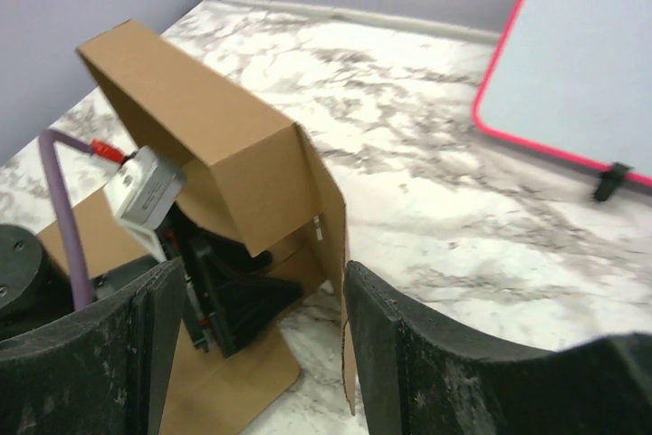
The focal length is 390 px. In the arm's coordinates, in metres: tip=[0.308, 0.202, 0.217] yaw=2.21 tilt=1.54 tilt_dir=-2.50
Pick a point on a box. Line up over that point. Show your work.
Box: at (262, 197)
Spot straight below the gripper: (336, 400)
Error right in the picture ≈ -0.012 m
Error up in the picture ≈ 0.071 m
Picture right, in the arm's axes = (cos(yaw), sin(yaw)) = (cos(2.21), sin(2.21)) = (-0.597, 0.803)
Picture up, in the arm's axes = (-sin(yaw), cos(yaw)) = (-0.803, -0.597)
Move = error right · picture right + error up · picture up = -0.012 · (-0.597, 0.803) + 0.071 · (-0.803, -0.597) = (-0.050, -0.052) m
Goal = tip + move = (0.308, 0.202) + (-0.050, -0.052) = (0.258, 0.150) m
Distance to move = √((-0.050)² + (-0.052)²) = 0.072 m
Lined up before the move (within 0.02 m)? 0.072 ≥ 0.02, so no
